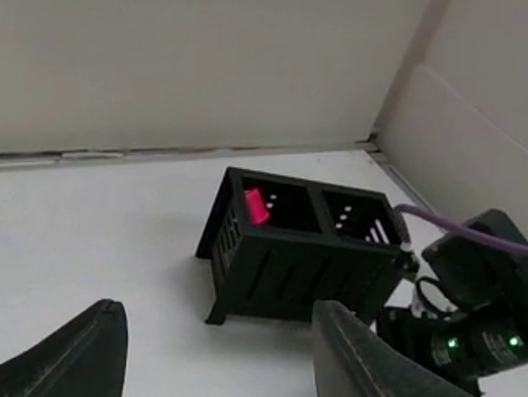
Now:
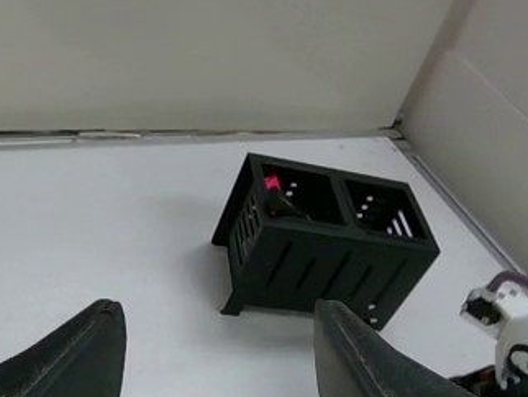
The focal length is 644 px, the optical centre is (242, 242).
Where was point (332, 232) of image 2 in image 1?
[310, 239]
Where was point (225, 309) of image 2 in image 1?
[209, 318]
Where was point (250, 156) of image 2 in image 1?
[229, 170]
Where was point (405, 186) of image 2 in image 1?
[382, 196]
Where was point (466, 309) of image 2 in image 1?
moved
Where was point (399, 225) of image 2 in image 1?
[376, 233]
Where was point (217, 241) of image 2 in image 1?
[200, 254]
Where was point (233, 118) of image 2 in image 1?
[212, 136]
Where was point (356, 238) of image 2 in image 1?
[333, 245]
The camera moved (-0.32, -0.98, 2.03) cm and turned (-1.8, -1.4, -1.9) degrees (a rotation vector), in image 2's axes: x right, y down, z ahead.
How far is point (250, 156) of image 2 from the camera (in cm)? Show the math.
In image 1: (229, 170)
Lens distortion: small
Corrected for the turn = (229, 170) rotated by (1.8, 1.4, 1.9) degrees = (247, 149)
Parallax in y = 149 - 156 = -7 px, too small to triangulate
Depth ~ 63.3 cm
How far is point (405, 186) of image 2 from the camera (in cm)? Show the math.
In image 1: (382, 196)
Lens distortion: small
Corrected for the turn = (382, 196) rotated by (1.8, 1.4, 1.9) degrees = (401, 180)
Parallax in y = 180 - 186 = -6 px, too small to triangulate
Depth ~ 68.1 cm
